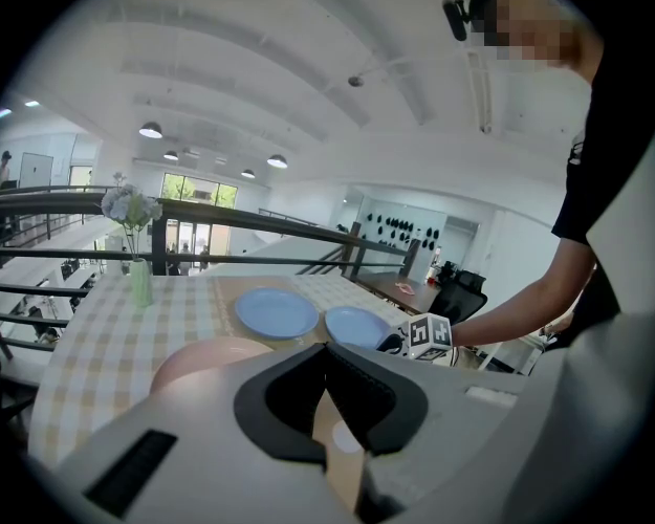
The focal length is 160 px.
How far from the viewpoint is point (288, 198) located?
5123 millimetres

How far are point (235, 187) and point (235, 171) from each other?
1.905 ft

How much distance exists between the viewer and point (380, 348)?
37.7cm

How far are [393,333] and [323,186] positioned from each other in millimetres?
4624

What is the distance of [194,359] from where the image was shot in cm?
22.8

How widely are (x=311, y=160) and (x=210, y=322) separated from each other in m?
5.148

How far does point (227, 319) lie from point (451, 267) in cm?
517.7

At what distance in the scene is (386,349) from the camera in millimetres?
374

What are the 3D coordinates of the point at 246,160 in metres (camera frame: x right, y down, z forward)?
(-2.881, -3.649, 4.777)

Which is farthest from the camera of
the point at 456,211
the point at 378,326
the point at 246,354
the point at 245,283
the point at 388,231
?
the point at 388,231

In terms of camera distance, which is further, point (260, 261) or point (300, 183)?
point (300, 183)

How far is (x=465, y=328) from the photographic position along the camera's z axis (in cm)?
26.0

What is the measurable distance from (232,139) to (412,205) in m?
5.772

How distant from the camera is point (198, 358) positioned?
9.24 inches

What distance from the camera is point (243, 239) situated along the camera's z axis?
12.878 feet

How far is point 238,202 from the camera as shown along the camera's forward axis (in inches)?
201.97

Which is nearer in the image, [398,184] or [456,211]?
[398,184]

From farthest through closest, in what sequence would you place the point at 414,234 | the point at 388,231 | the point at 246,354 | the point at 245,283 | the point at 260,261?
the point at 388,231 → the point at 414,234 → the point at 260,261 → the point at 245,283 → the point at 246,354

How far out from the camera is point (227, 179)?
4714 millimetres

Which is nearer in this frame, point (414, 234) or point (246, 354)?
point (246, 354)

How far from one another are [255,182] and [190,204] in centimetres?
582.3

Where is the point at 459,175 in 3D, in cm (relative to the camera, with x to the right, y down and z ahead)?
(239.0, -157.5, 218.4)

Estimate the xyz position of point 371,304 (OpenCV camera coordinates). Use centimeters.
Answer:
(22.0, 21.3, 76.4)
